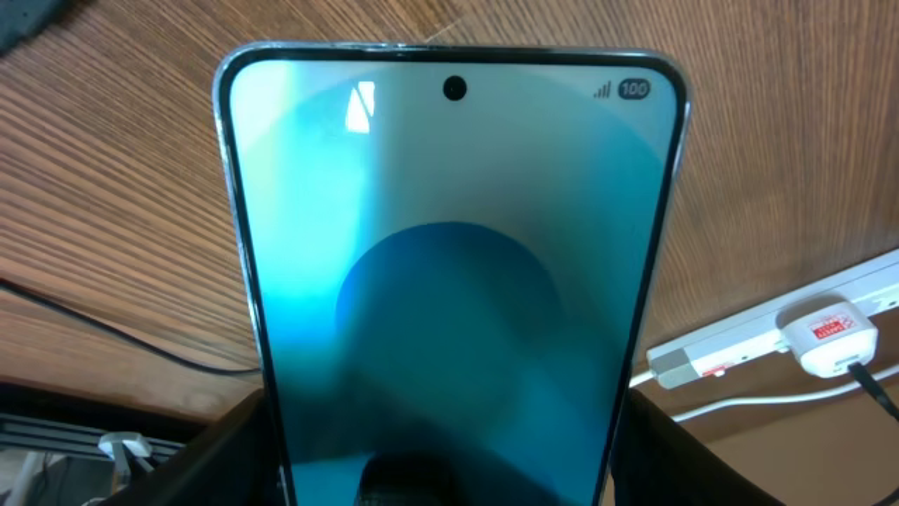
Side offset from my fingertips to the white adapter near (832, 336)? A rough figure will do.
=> 27 centimetres right
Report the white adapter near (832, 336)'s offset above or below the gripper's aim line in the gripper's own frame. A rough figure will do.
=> 12 centimetres down
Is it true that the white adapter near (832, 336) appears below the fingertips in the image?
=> no
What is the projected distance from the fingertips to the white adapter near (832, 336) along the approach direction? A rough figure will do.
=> 19 centimetres
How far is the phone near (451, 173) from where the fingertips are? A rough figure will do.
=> 5 centimetres
